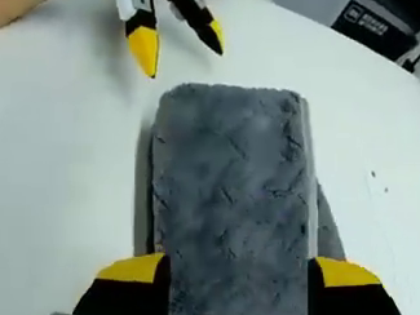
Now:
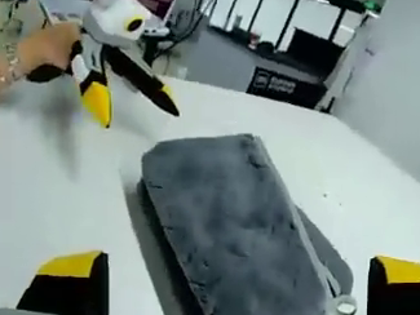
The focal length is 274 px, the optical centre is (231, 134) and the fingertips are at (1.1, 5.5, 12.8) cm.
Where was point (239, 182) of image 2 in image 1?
[260, 158]
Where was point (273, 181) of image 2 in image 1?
[302, 166]
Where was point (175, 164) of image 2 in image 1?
[192, 118]
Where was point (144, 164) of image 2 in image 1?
[159, 108]
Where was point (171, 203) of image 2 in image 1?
[171, 166]
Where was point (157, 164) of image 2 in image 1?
[172, 112]
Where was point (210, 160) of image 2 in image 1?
[235, 121]
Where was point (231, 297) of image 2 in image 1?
[197, 293]
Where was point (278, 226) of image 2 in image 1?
[285, 225]
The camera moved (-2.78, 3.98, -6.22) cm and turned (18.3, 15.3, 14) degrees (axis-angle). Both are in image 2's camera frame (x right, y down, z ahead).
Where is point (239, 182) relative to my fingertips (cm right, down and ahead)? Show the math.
Match in image 1: (260, 158)
Lens distortion: small
Corrected for the turn = (260, 158) rotated by (-18.3, -15.3, -14) degrees = (203, 253)
Shift in y = 253 - 182 = 71 px
Pixels from centre = 253 - 134 = 119 px
Depth = (focal length * move down - pixels from centre * move ahead) / shift = (274 * 3.98 - 119 * (-6.22)) / 71 = (1090.52 - (-740.18)) / 71 = 1830.7 / 71 = 25.8 cm
Right of the camera = (x - centre x) * depth / focal length = (239 - 231) * 25.8 / 274 = 0.8 cm
Down from the camera = (y - centre y) * depth / focal length = (182 - 134) * 25.8 / 274 = 4.5 cm
Offset = (right, down, depth) - fingertips = (0.8, 4.5, 25.8) - (1.1, 5.5, 12.8) = (-0.3, -1.0, 13.0) cm
Between the fingers? no
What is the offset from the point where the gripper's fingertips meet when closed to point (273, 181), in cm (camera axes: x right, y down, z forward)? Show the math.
Match in image 1: (302, 166)
Lens distortion: small
Corrected for the turn = (302, 166) rotated by (-18.3, -15.3, -14) degrees = (247, 247)
Shift in y = 247 - 181 = 66 px
Pixels from centre = 247 - 134 = 113 px
Depth = (focal length * move down - pixels from centre * move ahead) / shift = (274 * 3.98 - 113 * (-6.22)) / 66 = (1090.52 - (-702.86)) / 66 = 1793.38 / 66 = 27.2 cm
Right of the camera = (x - centre x) * depth / focal length = (273 - 231) * 27.2 / 274 = 4.2 cm
Down from the camera = (y - centre y) * depth / focal length = (181 - 134) * 27.2 / 274 = 4.7 cm
Offset = (right, down, depth) - fingertips = (4.2, 4.7, 27.2) - (1.1, 5.5, 12.8) = (3.1, -0.8, 14.4) cm
Between the fingers? no
